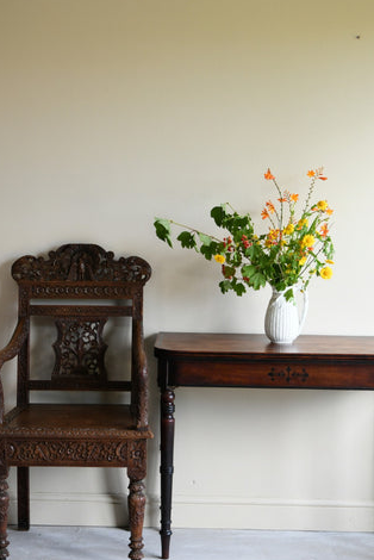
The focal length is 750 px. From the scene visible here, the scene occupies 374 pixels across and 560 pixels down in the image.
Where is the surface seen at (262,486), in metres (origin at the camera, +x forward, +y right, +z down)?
(3.15, 0.32, 0.87)

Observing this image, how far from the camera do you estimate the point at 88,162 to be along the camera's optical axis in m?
3.14

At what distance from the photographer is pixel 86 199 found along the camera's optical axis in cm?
315

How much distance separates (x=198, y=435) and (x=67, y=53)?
1696 millimetres

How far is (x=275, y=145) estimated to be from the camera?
3114mm

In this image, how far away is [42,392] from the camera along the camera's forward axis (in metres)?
3.18

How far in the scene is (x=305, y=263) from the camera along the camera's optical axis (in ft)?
9.90

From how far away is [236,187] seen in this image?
10.3ft

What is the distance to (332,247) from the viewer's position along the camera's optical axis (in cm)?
290

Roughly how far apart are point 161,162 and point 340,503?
63.4 inches

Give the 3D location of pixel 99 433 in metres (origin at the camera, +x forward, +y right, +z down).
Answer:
(2.65, -0.31, 0.54)

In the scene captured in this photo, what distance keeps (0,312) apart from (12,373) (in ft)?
0.86

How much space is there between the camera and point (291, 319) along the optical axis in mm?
2854

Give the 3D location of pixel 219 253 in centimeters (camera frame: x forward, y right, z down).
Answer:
(291, 13, -10)

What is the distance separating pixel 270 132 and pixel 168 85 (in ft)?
1.55

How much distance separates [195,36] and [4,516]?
2.03m

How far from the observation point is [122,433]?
8.68ft

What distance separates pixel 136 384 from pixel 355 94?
1.50 meters
